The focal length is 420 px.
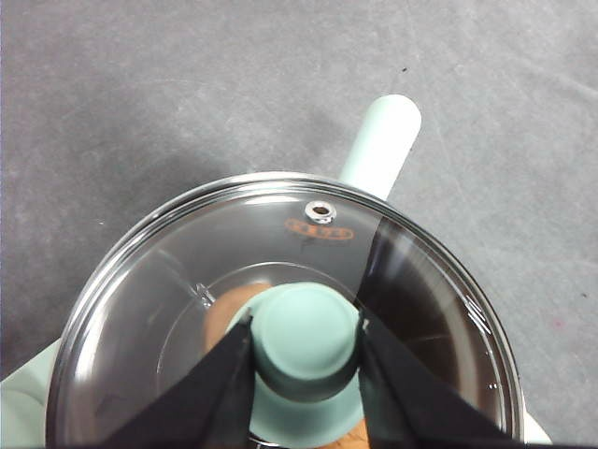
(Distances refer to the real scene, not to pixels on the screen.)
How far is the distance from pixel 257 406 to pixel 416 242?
98 mm

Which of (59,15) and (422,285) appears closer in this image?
(422,285)

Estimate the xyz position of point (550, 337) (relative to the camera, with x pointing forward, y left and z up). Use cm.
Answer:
(32.2, -18.5, -8.5)

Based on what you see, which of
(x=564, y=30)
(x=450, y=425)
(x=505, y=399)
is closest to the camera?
(x=450, y=425)

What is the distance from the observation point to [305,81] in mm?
385

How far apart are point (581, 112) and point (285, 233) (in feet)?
1.242

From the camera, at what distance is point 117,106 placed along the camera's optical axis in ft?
1.135

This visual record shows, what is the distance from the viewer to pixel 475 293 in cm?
17.3

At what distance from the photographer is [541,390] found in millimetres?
305

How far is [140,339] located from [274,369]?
8.3cm

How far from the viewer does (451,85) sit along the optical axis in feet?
1.340

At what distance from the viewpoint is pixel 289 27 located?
1.337ft

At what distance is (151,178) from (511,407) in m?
0.277

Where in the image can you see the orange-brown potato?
(227, 311)

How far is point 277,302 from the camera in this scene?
118 millimetres

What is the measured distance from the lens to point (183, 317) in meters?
0.183

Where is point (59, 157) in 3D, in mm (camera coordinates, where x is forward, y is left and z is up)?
(322, 186, 51)

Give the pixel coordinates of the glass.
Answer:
(187,309)

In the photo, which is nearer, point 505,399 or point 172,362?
point 505,399
